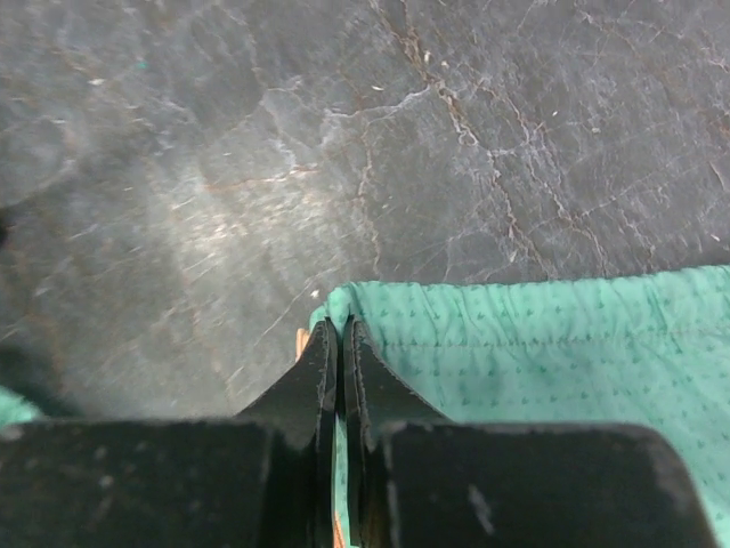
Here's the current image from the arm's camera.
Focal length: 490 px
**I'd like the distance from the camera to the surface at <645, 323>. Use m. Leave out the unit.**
0.17

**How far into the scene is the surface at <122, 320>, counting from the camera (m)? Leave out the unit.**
0.18

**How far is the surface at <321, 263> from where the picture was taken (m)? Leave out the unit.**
0.18

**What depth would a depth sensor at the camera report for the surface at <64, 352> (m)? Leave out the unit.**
0.18

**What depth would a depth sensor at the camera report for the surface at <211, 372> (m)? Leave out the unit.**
0.18

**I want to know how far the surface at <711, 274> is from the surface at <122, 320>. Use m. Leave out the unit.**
0.21

